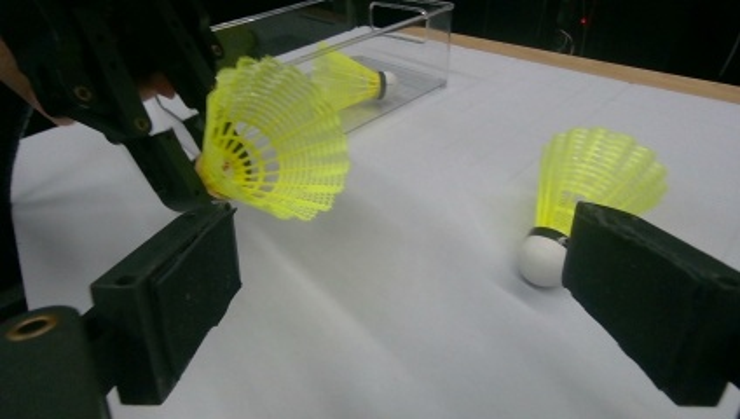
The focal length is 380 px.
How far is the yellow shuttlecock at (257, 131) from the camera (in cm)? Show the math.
Physical span: about 6.4 cm
Opposite edges: (208, 114), (348, 163)
Span in pixels = sqrt((348 - 208)^2 + (163 - 114)^2) = 148 px
Distance = focal length * physical span / span in pixels = 380 * 6.4 / 148 = 16.4 cm
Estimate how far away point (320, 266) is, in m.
0.22
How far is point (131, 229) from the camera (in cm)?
25.5
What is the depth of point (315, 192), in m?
0.17
